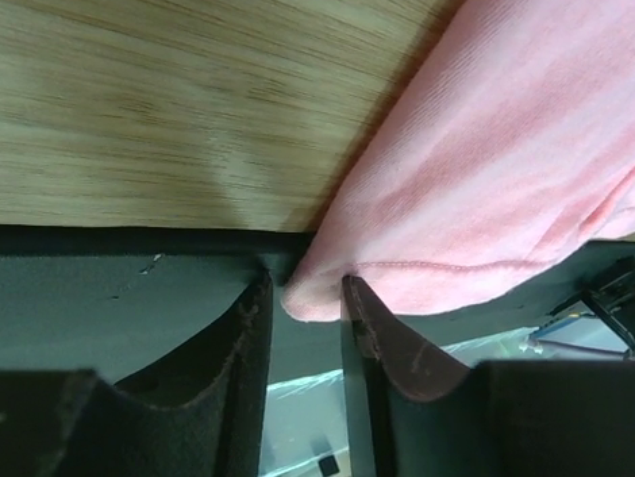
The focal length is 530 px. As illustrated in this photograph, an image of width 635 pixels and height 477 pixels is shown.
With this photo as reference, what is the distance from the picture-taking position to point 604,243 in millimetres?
286

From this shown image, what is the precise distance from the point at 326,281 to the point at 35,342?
74 mm

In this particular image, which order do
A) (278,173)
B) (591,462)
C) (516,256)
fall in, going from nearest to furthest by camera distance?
(591,462) → (278,173) → (516,256)

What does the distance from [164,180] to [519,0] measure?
68mm

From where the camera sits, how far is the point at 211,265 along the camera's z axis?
124 mm

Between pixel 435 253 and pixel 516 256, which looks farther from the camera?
pixel 516 256

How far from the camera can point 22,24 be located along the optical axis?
59mm

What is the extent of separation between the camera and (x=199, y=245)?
0.117 metres

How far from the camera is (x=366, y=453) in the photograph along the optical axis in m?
0.091

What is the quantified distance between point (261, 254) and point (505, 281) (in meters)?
0.136

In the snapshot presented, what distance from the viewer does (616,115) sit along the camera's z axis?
0.151 metres

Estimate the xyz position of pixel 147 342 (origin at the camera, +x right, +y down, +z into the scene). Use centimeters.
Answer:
(-4.7, 2.9, 14.7)

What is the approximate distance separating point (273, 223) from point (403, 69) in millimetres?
47

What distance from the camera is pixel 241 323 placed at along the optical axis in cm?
10.7

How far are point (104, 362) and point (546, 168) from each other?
14.3cm

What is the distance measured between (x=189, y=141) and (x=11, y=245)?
0.122ft

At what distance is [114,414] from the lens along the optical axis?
41mm

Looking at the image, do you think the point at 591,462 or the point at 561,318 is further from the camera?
the point at 561,318

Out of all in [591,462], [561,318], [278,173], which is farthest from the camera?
[561,318]

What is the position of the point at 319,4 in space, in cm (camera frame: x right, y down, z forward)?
(0.0, -3.3, 7.3)

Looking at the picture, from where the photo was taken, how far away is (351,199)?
0.120 meters

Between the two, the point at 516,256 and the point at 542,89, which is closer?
the point at 542,89

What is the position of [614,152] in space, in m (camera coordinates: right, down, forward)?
(0.100, -0.029, 0.176)
